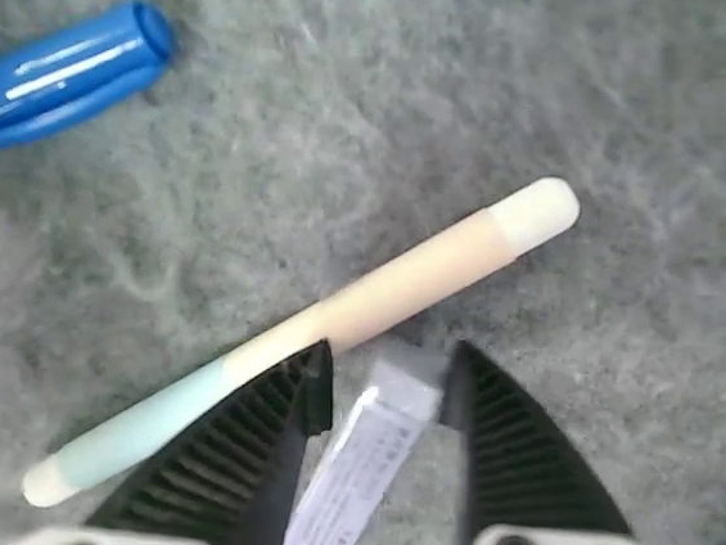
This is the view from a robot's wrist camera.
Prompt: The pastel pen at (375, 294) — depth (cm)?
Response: 12.0 centimeters, roughly.

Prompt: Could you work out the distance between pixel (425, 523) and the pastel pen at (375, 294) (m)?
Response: It's about 0.065 meters.

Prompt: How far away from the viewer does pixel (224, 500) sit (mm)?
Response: I'd estimate 88 millimeters.

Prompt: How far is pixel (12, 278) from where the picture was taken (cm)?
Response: 12.6 centimeters from the camera.

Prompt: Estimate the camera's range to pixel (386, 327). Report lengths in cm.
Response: I'd say 12.4 centimeters.

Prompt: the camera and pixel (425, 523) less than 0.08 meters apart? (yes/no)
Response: no

